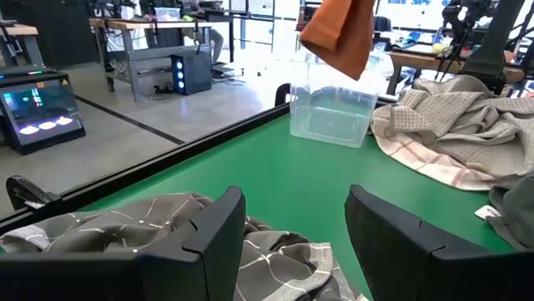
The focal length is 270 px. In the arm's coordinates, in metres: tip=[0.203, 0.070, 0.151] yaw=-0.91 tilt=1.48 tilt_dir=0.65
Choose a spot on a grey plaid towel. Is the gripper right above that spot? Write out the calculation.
Grey plaid towel: at (289, 271)
Where the gripper would land: below the image
Offset right in the image ≈ 0.014 m
Offset up in the image ≈ 0.074 m
Image right, in the arm's axes = (cos(yaw), sin(yaw)) = (cos(-0.91), sin(-0.91)) = (0.614, -0.790)
Image up, in the arm's axes = (-sin(yaw), cos(yaw)) = (0.790, 0.614)
Move = offset right × image right + offset up × image up = 0.014 × (0.614, -0.790) + 0.074 × (0.790, 0.614) = (0.067, 0.034) m
New position = tip + move = (0.203, 0.070) + (0.067, 0.034) = (0.270, 0.104) m
Distance to move = √(0.067² + 0.034²) = 0.075 m
Lined up (within 0.02 m)? 0.075 ≥ 0.02, so no
